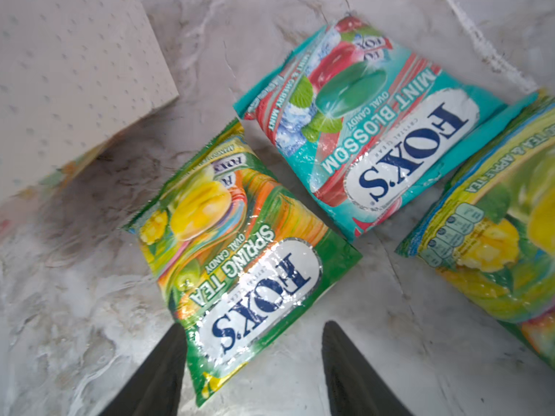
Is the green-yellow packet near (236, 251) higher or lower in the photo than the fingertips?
higher
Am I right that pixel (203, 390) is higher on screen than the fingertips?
no
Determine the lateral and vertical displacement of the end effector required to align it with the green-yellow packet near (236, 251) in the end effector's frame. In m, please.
left 0.011m, down 0.024m
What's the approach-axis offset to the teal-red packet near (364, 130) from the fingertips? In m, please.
about 0.106m
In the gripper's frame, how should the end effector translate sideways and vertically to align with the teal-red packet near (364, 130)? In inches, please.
right 3.0in, up 2.0in
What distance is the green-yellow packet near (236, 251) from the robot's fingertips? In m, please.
about 0.082m
